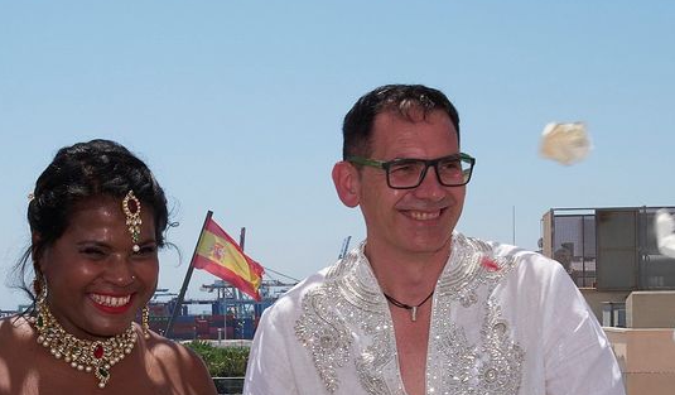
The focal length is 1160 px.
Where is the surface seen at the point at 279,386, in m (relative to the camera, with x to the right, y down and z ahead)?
(-0.13, 0.42, 2.53)

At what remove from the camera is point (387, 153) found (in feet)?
8.09

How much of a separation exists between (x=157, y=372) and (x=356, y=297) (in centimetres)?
48

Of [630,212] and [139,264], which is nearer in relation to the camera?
[139,264]

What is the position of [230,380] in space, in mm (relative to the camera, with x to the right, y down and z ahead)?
(-543, 927, 5831)

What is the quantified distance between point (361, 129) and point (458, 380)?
57 centimetres

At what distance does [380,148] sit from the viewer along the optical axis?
2.48 m

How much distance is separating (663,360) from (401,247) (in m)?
7.44

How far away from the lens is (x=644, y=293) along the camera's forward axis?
1225 cm

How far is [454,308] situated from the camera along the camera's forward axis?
2547mm

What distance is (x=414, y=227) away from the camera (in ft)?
8.09

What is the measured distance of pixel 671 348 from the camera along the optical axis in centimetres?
935

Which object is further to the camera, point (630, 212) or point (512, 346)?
point (630, 212)

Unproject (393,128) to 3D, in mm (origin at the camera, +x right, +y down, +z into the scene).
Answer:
(117, -147, 2468)

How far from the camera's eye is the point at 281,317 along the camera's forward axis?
2.58m

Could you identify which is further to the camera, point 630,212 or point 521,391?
point 630,212

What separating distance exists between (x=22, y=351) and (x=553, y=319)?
110 cm

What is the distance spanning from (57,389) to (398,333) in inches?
29.5

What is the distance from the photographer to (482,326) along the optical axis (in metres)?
2.52

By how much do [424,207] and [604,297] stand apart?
12787 mm

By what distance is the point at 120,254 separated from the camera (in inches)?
88.6
